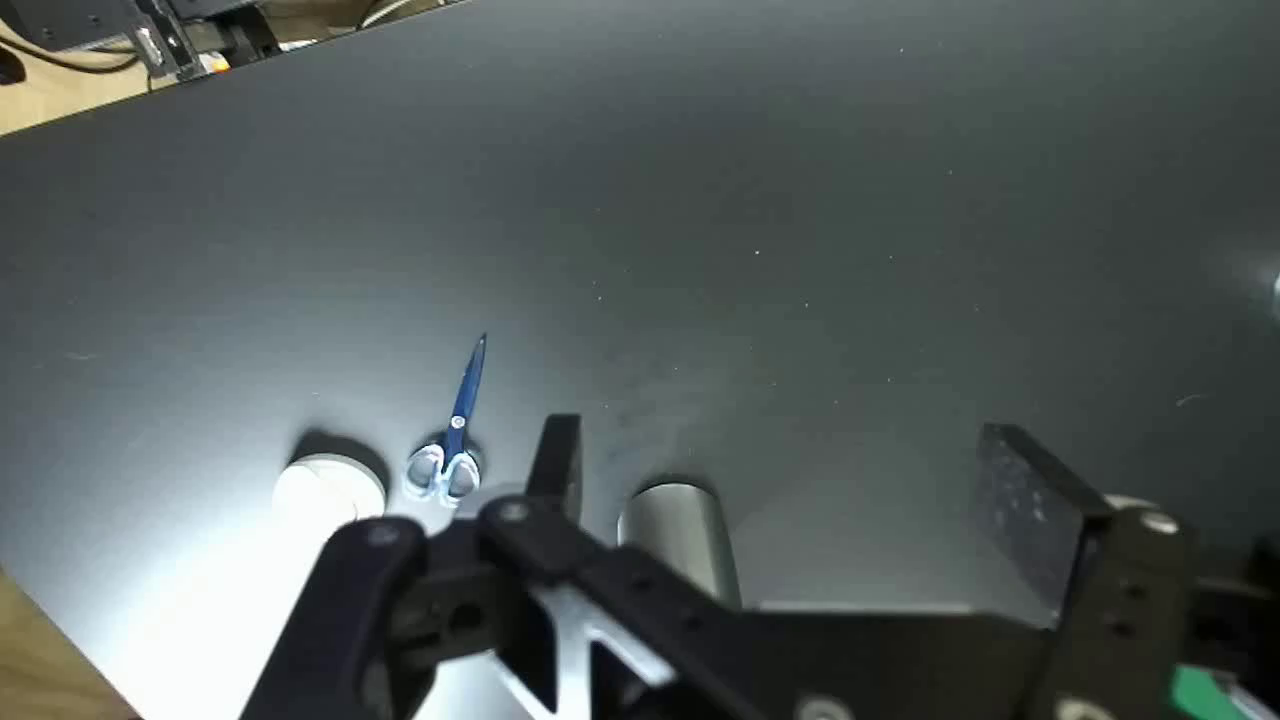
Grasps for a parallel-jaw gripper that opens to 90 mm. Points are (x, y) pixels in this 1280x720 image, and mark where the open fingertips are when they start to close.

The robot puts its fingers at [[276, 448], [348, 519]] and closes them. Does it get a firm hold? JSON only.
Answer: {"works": true}

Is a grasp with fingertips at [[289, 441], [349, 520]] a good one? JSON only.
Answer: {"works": true}

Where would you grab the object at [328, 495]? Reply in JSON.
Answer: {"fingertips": [[295, 443], [344, 523]]}

